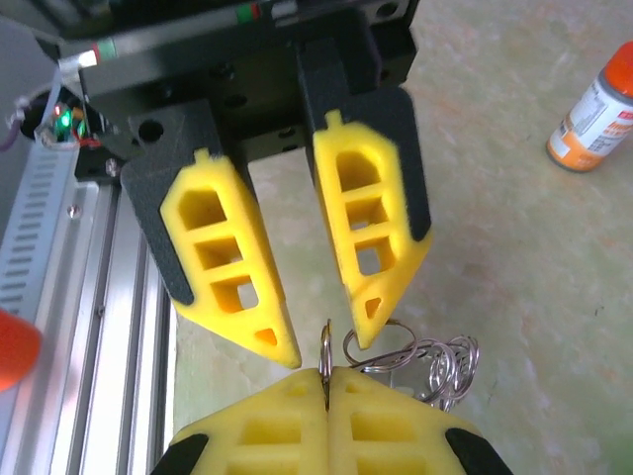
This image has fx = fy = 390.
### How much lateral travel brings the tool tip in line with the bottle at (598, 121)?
Right by 9.5 in.

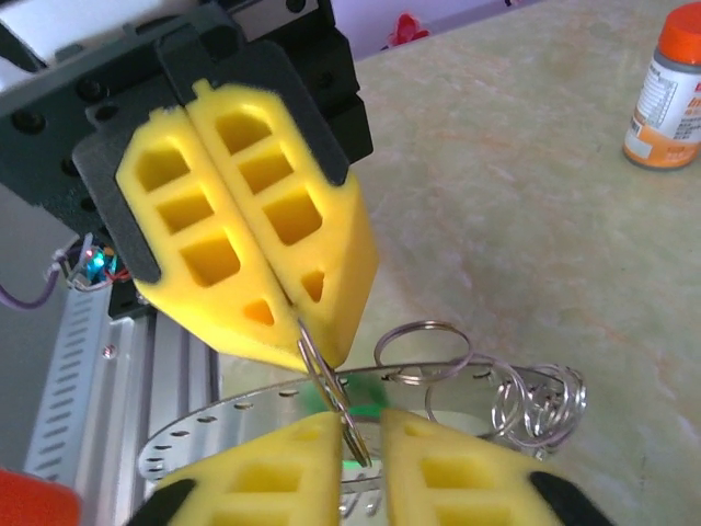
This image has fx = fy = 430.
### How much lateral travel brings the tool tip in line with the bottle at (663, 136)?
Right by 9.2 in.

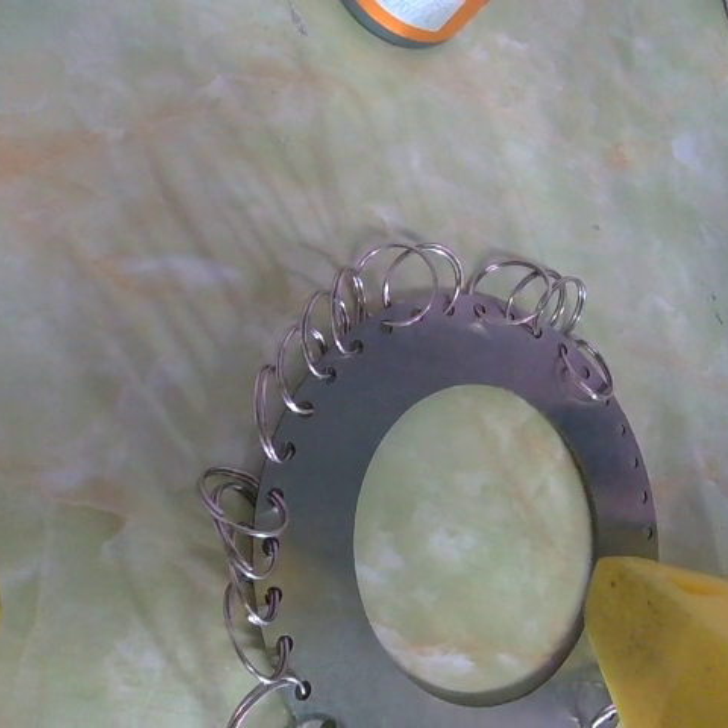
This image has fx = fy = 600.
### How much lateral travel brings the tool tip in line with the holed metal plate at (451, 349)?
Right by 1.8 in.

